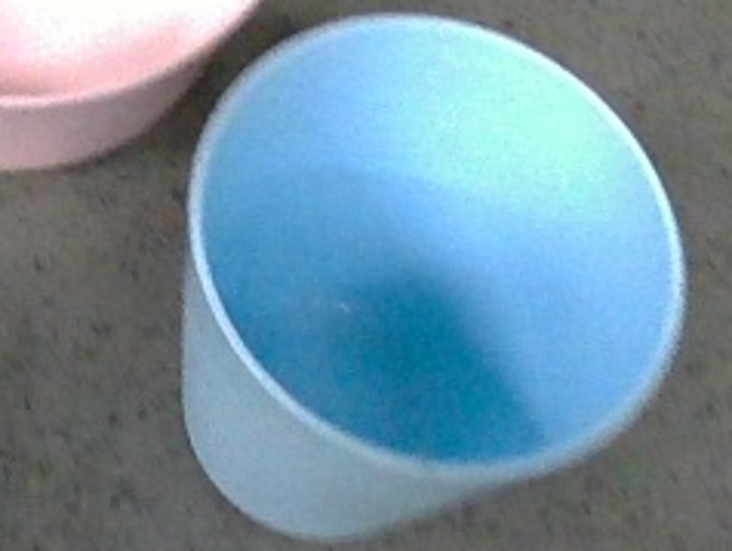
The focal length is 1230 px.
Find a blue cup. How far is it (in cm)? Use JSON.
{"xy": [438, 272], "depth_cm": 23.9}
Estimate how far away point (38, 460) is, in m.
0.247
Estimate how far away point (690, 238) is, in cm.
29.3
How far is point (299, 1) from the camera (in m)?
0.298
